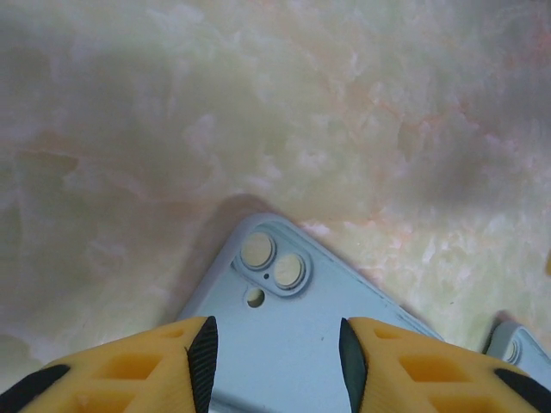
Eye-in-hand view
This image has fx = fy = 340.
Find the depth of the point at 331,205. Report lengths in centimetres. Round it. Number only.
16

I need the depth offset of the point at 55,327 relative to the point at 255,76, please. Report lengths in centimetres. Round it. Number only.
-3

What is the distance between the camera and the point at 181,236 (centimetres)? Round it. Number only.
12

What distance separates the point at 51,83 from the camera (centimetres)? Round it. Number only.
10

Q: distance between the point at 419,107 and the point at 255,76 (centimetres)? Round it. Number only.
10

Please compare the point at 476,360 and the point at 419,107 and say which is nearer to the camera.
point at 476,360

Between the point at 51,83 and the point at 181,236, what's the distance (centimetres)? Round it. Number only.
6

